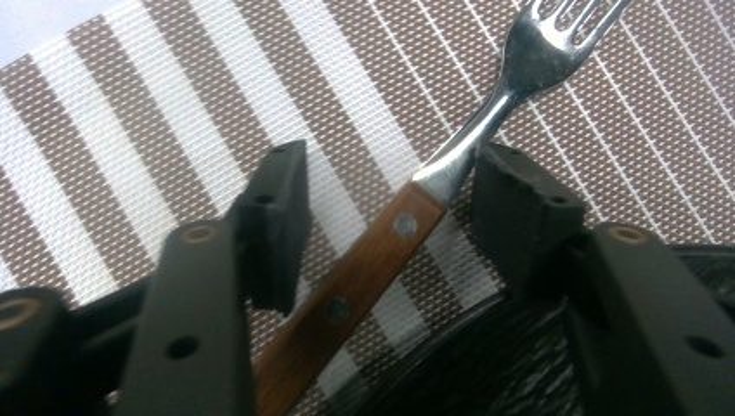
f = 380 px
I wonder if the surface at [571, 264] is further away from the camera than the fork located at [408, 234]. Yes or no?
No.

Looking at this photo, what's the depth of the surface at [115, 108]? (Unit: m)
0.107

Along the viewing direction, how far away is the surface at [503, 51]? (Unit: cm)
11.2

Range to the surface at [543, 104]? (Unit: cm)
11.2

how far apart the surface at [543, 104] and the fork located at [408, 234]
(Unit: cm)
6.0

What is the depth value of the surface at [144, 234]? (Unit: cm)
10.6

